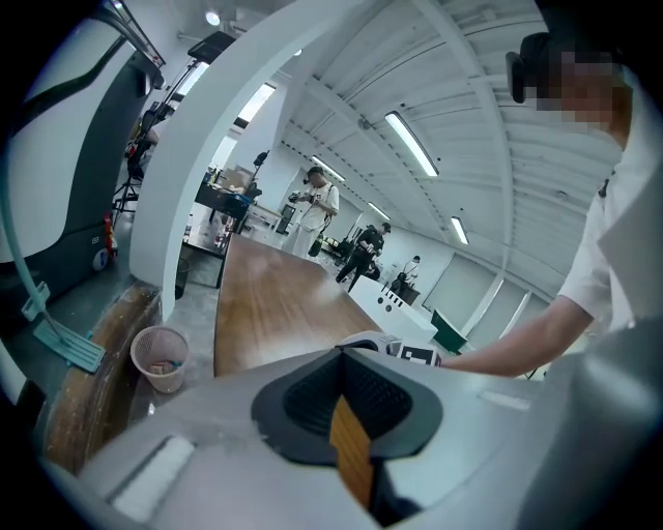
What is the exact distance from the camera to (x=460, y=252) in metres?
3.97

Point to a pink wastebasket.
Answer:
(159,357)

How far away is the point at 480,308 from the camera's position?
3242 millimetres

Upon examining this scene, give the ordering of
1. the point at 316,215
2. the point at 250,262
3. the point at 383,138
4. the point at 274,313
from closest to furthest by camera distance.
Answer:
the point at 274,313, the point at 250,262, the point at 316,215, the point at 383,138

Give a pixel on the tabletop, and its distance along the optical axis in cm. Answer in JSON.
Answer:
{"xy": [260, 301], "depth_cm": 38.9}

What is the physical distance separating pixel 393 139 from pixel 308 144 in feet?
8.07

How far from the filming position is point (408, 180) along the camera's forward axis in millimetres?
2839

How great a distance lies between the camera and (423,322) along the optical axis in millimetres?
2030

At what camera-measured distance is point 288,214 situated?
5115 millimetres

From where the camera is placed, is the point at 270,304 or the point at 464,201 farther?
the point at 464,201

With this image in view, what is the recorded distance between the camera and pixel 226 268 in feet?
1.39

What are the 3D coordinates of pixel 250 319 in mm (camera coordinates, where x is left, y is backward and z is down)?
(192, -315, 116)

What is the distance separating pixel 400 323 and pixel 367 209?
13.579 ft

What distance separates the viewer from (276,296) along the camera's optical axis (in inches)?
17.97

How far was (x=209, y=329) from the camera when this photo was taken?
3.039 ft

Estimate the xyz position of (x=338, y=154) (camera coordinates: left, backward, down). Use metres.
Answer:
(-0.053, -3.676, -3.058)

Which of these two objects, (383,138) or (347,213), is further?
(347,213)

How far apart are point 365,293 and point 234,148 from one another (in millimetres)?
5870

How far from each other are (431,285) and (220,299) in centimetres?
507.1
